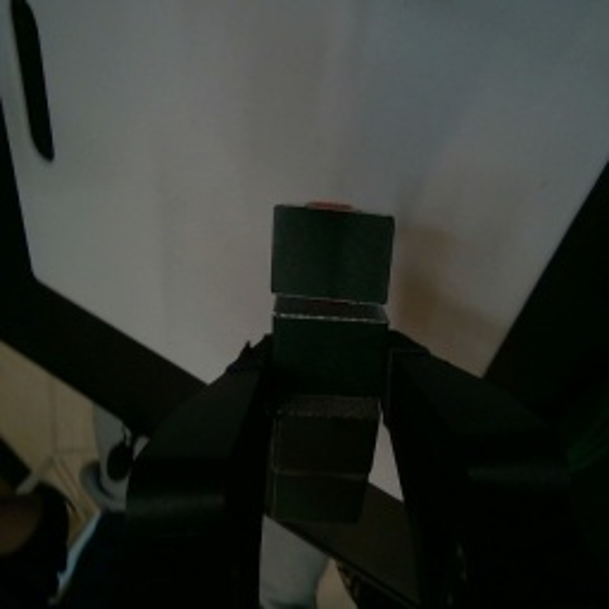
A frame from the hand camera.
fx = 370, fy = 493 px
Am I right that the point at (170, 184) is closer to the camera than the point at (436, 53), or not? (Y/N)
N.
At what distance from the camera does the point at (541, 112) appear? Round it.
6 inches.
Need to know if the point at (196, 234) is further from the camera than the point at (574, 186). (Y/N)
Y.
